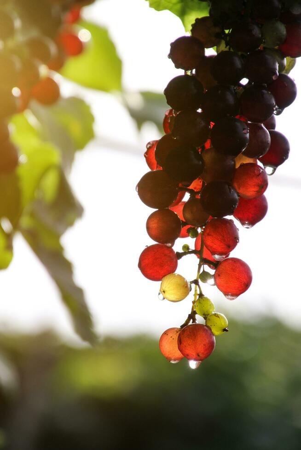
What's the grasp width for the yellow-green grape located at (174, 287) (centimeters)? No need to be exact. 1
